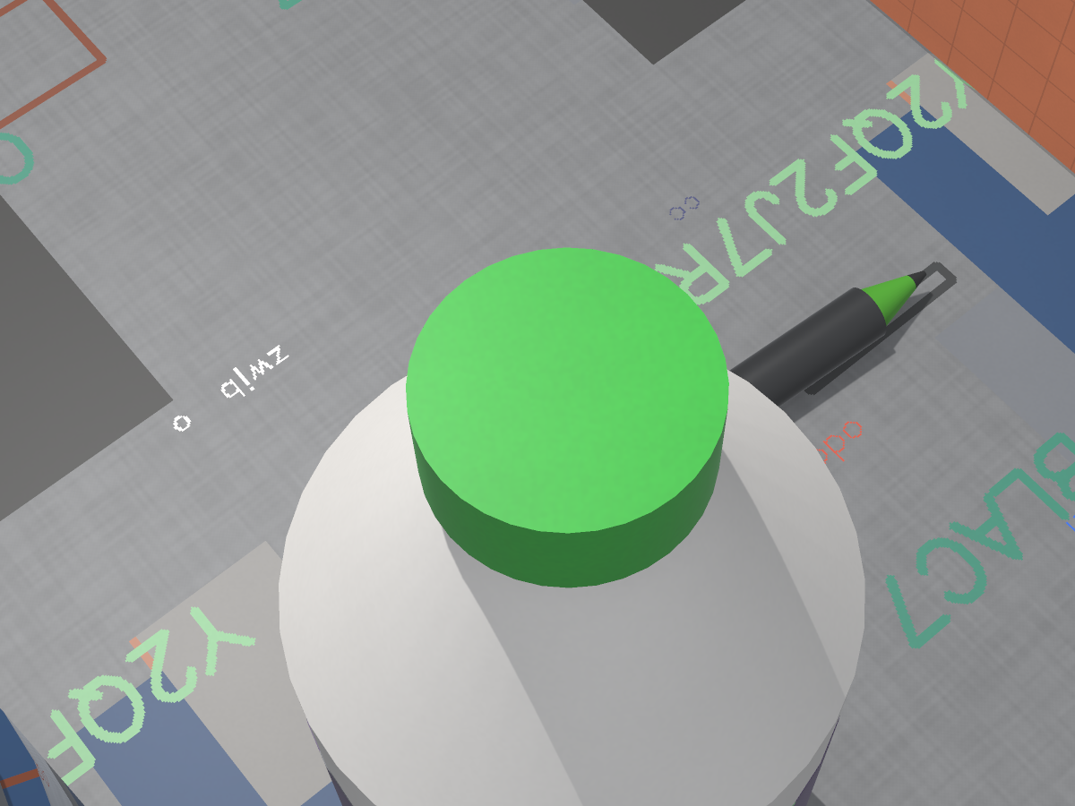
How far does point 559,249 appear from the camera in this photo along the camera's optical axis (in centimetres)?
18.2

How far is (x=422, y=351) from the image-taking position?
177mm

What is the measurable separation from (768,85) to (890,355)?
0.07 meters

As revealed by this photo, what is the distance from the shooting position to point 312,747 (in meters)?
0.32

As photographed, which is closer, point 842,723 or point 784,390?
point 842,723

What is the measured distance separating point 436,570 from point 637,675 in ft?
0.07

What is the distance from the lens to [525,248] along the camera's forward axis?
369 mm

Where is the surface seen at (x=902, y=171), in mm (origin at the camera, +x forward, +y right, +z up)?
(375, 73, 46)

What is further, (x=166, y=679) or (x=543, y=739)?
(x=166, y=679)

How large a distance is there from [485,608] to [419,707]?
16mm

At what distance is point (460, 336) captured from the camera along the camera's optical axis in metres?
0.18

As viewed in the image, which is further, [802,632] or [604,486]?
[802,632]

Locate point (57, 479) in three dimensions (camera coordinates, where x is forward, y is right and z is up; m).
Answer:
(0.348, -0.089, -0.014)

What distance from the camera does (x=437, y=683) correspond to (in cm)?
19.5

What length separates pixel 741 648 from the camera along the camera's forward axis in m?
0.20

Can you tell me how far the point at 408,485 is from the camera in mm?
195

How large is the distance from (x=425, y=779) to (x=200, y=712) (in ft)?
0.44

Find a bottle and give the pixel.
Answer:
(571,562)
